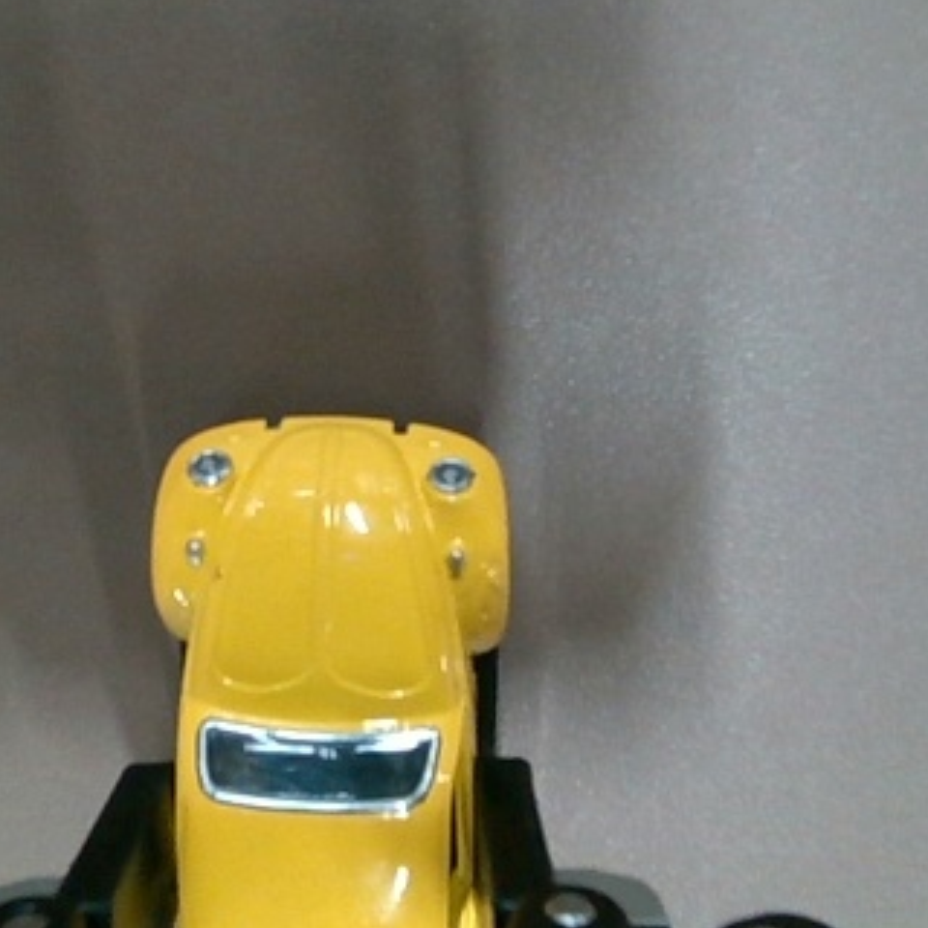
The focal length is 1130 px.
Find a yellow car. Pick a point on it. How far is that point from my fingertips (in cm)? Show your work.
Where the fingertips would meet: at (327, 813), depth ≈ 16.4 cm
Yellow car: at (326, 552), depth ≈ 13.3 cm
Ahead = object depth - fingertip depth = 13.3 - 16.4 = -3.1 cm
Right of the fingertips ≈ 0.2 cm
Down from the fingertips ≈ -4.2 cm
Total distance = √(ahead² + right² + down²) = √((-3.1)² + 0.2² + (-4.2)²) = 5.2 cm
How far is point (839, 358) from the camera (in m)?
0.15
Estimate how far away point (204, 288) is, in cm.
15.1
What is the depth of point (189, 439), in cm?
14.9
